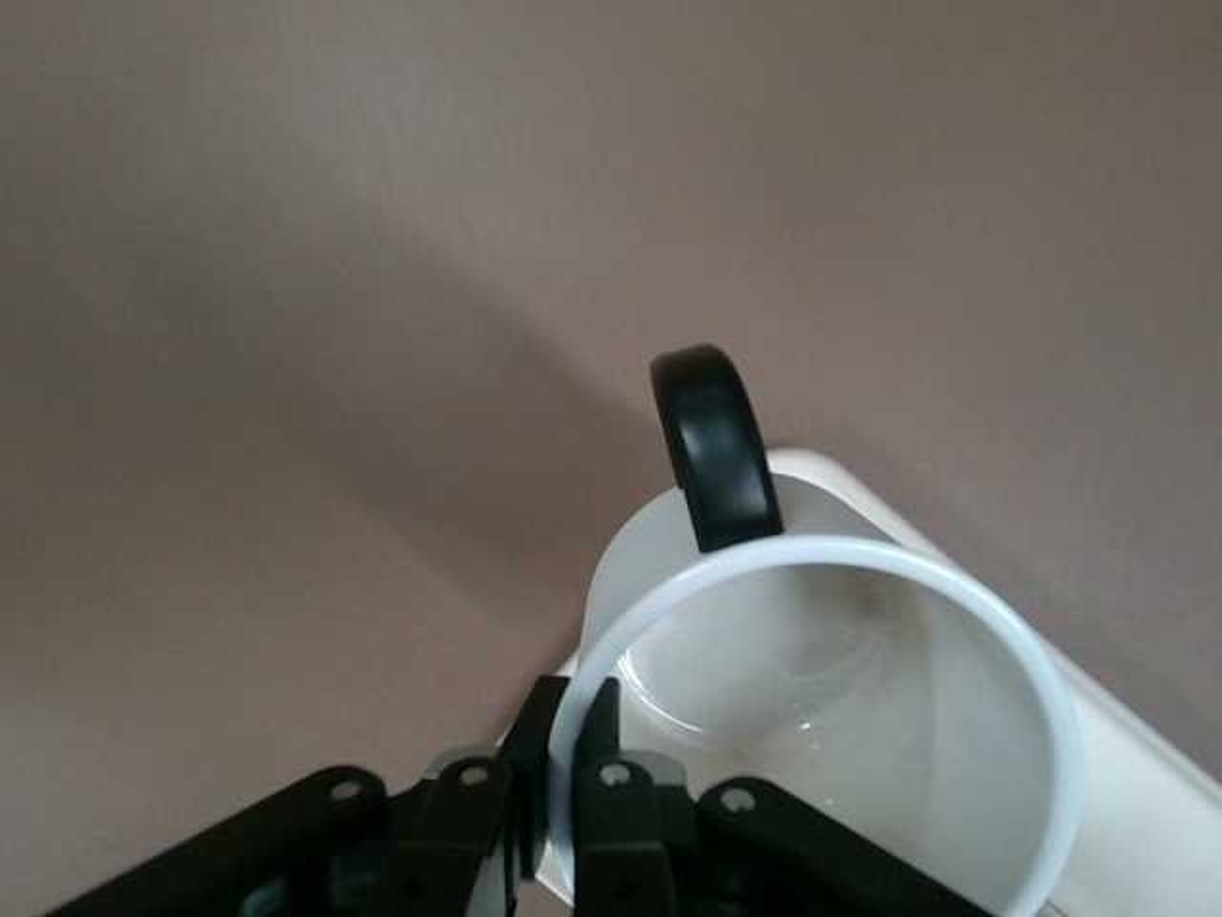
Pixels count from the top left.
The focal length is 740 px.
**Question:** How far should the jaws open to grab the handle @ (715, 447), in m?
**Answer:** I'd put it at 0.016 metres.

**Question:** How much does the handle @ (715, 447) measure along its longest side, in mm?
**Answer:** Best guess, 36 millimetres.

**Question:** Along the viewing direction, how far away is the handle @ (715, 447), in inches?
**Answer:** Roughly 5.0 inches.

